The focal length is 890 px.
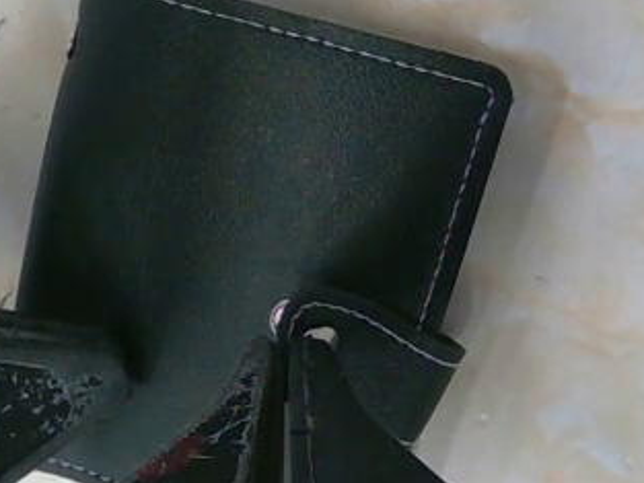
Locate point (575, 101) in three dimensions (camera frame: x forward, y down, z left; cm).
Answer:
(14.8, -2.3, -4.2)

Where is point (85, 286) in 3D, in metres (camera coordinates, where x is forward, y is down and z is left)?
(0.175, 0.009, 0.046)

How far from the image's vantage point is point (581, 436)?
16.2cm

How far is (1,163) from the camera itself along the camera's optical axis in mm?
186

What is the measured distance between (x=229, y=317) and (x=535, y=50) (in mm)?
73

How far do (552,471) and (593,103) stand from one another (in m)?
0.07

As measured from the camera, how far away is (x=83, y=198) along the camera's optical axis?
170 millimetres

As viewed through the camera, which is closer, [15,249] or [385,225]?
[385,225]

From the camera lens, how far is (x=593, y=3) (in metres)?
0.14

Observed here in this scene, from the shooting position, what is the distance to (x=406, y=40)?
15.4cm

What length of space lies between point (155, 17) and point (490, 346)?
3.34 inches

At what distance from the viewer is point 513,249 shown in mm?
158

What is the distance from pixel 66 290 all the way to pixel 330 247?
5.5cm

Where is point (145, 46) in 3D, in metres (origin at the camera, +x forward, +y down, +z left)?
(0.160, -0.035, 0.032)

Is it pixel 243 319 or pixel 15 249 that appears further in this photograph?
pixel 15 249

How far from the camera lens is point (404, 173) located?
15.2 cm

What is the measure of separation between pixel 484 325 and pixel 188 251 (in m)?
0.06

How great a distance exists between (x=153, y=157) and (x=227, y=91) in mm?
19

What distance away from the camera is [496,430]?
0.547 ft

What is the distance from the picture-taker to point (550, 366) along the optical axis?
0.16 m

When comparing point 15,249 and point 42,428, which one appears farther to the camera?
point 15,249
